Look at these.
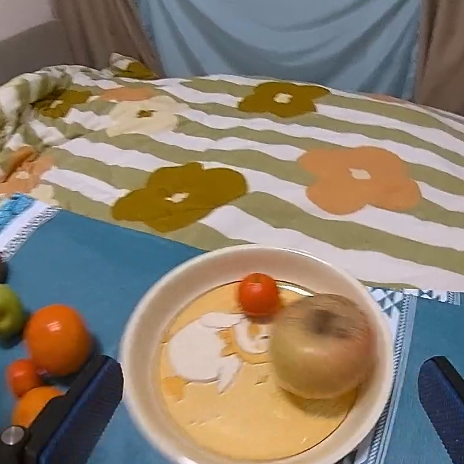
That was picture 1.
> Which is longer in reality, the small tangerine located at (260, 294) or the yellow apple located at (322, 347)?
yellow apple
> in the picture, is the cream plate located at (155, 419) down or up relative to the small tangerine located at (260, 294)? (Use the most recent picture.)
down
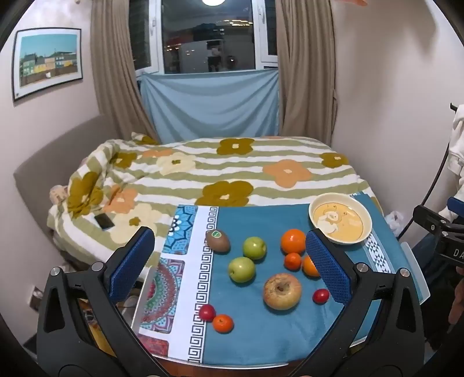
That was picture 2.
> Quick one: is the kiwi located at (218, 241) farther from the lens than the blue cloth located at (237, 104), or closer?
closer
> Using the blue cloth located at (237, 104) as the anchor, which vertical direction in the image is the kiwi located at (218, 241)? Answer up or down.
down
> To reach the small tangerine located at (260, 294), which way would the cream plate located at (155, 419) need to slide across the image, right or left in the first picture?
right
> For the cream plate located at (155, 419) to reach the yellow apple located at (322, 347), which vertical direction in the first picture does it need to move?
up
